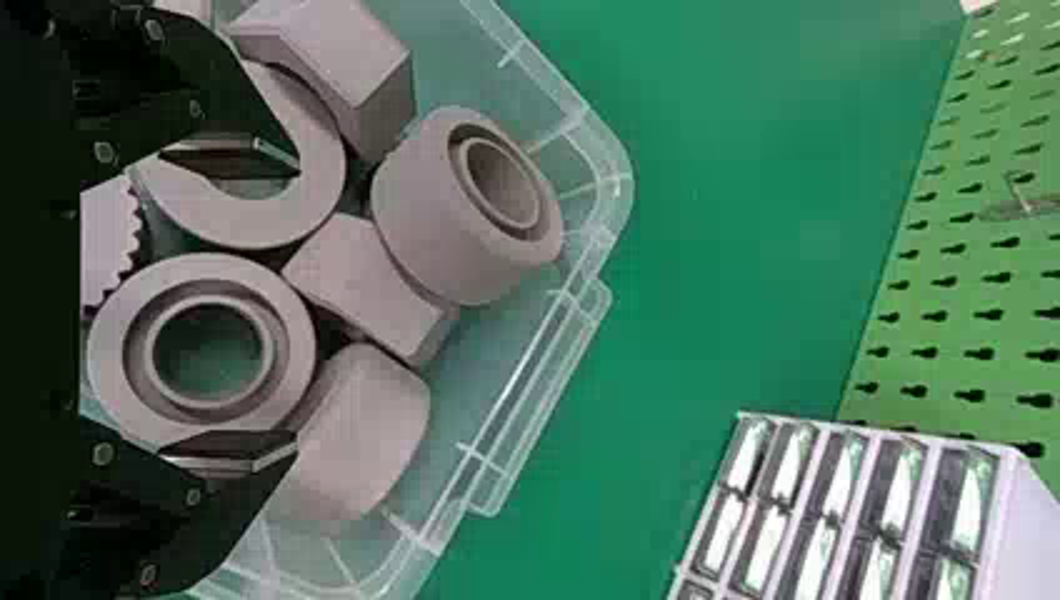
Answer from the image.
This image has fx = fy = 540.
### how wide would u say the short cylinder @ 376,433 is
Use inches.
Just about 2.0in.

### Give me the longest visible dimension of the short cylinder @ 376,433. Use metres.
It measures roughly 0.082m.

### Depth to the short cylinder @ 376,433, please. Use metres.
Maybe 0.263m.

